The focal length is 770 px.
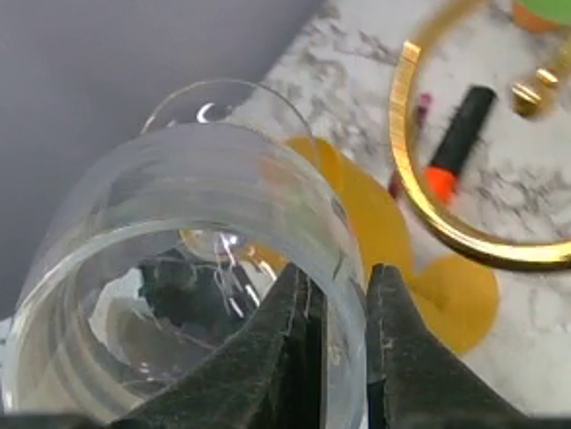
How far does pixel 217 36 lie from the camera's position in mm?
791

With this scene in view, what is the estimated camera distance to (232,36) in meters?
0.798

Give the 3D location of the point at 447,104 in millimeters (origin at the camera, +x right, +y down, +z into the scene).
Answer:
(127, -87, 587)

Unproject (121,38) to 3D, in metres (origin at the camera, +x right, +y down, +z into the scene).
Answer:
(-0.157, -0.171, 0.754)

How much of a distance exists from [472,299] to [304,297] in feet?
1.290

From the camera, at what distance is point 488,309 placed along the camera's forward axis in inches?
19.06

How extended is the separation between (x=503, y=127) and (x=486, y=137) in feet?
0.049

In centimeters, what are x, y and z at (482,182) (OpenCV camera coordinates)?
(14.0, -2.3, 53.2)

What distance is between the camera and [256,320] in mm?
111

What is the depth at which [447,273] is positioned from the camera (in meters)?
0.517

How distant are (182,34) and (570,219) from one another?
45.5 centimetres

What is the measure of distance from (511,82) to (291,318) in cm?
48.3

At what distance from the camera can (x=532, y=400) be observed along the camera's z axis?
44.0 centimetres

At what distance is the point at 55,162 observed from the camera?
79.2 cm

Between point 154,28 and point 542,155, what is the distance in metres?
0.421

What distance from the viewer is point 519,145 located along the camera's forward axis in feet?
1.713

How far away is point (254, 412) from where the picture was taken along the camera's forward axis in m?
0.078
